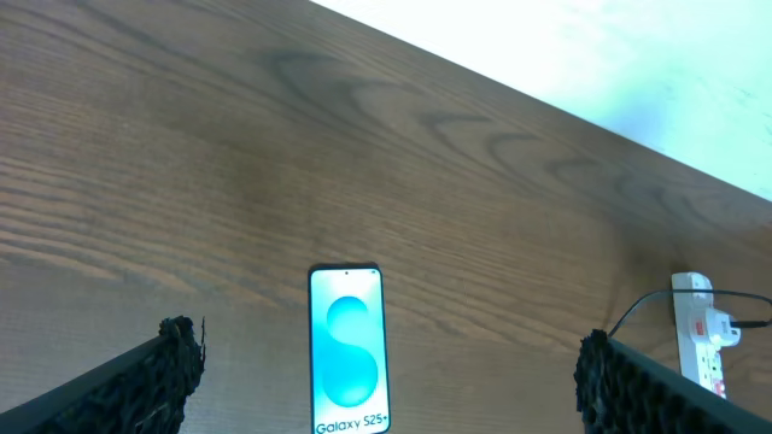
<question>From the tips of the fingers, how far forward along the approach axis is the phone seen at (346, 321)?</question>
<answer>About 22.6 centimetres</answer>
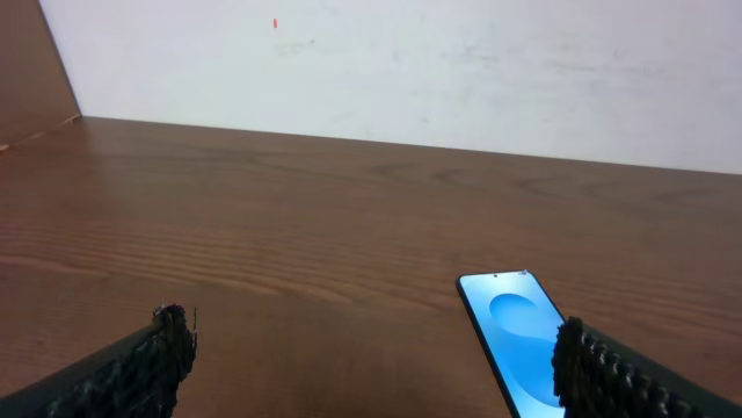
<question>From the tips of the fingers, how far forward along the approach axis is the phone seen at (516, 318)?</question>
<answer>About 16.5 centimetres</answer>
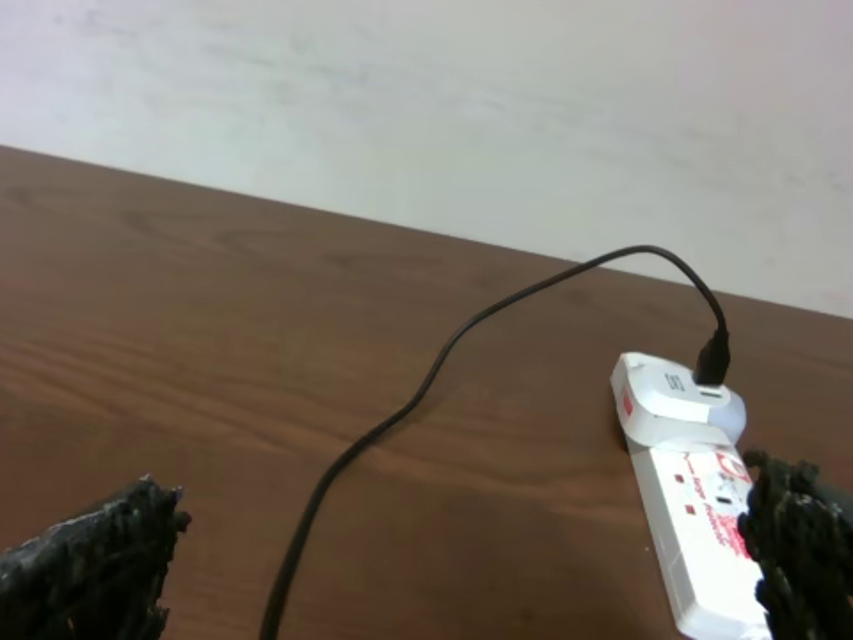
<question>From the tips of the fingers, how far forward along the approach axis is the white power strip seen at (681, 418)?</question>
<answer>About 20.3 centimetres</answer>
